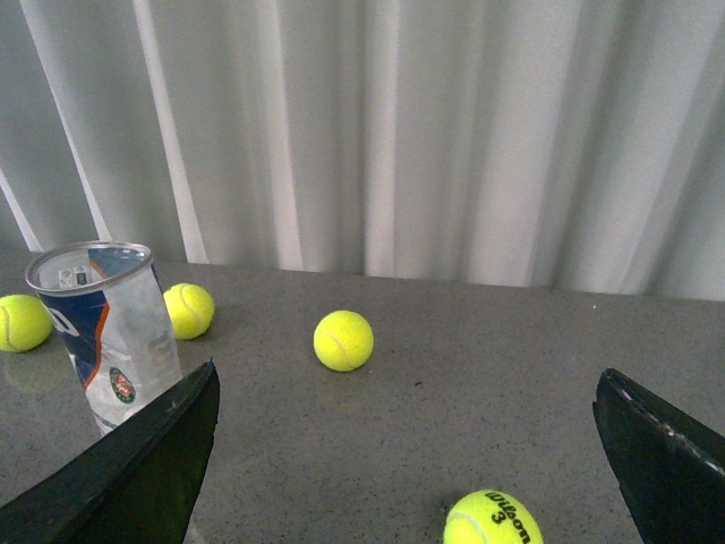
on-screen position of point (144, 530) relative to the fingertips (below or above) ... below
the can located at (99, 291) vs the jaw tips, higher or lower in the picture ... higher
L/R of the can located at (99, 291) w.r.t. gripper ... left
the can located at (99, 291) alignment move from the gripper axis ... 0.182 m to the left and 0.086 m down
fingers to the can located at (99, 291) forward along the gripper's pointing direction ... 0.173 m
